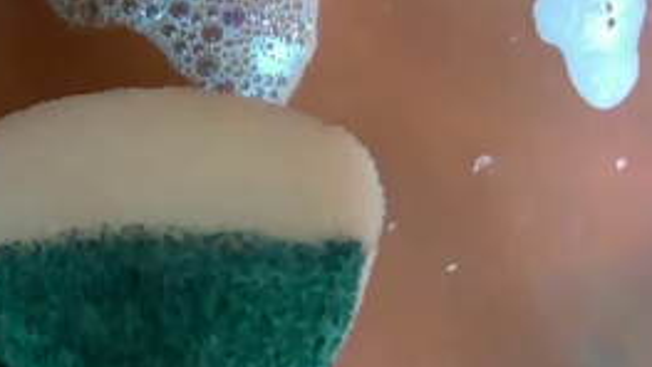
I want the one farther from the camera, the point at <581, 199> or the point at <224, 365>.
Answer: The point at <581, 199>.
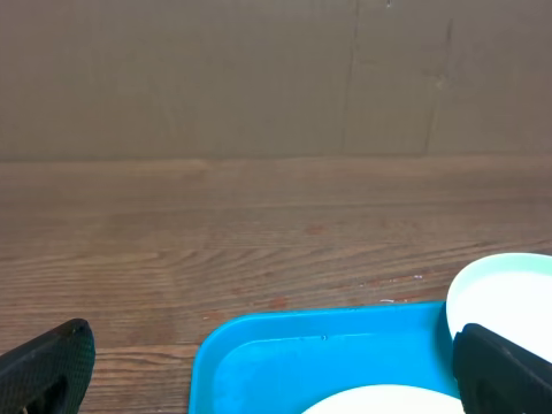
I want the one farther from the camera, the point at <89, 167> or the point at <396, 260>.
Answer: The point at <89, 167>.
